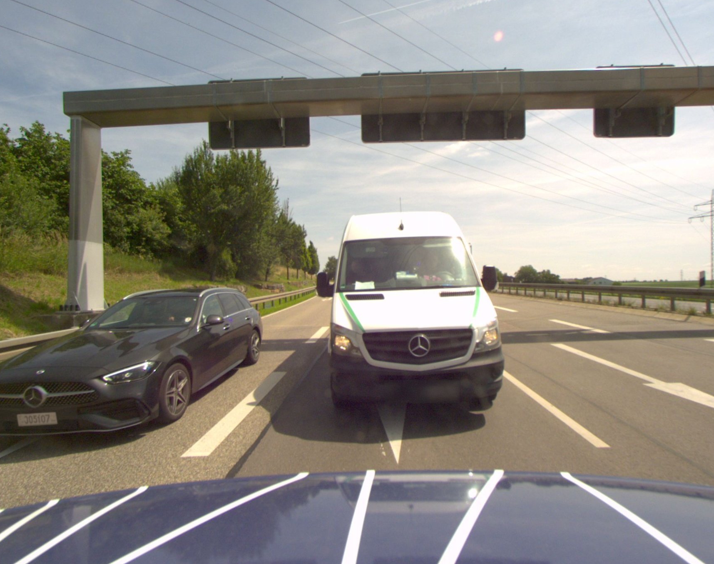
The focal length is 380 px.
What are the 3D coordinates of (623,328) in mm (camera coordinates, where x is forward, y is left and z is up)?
(10432, -7568, -1323)

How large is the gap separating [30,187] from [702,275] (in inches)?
841

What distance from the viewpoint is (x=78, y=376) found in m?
3.89

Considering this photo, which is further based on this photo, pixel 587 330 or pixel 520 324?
pixel 520 324

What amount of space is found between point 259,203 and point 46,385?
19.6 m

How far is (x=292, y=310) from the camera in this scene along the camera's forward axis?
21140 mm

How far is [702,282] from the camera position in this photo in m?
10.6

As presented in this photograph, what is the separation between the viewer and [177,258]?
75.9 ft

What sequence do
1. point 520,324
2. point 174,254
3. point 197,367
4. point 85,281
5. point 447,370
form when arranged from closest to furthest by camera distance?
point 447,370 → point 197,367 → point 85,281 → point 520,324 → point 174,254

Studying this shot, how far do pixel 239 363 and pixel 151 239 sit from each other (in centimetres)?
1476

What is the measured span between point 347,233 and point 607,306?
45.8ft

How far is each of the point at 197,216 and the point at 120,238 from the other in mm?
4938

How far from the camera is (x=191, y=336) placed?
5.13m

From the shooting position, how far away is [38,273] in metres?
12.3

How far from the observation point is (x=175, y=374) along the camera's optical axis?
455 centimetres

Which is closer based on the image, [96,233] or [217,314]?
[217,314]

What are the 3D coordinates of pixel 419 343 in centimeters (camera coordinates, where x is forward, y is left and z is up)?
(369, -62, -60)

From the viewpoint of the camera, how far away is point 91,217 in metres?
10.6

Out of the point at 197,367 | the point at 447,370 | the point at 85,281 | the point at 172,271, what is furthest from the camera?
the point at 172,271

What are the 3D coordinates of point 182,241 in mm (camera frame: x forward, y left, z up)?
(23109, 10370, 2432)

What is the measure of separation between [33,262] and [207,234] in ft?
34.1

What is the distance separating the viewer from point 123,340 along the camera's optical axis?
505 centimetres

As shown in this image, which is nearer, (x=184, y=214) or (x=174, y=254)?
(x=184, y=214)
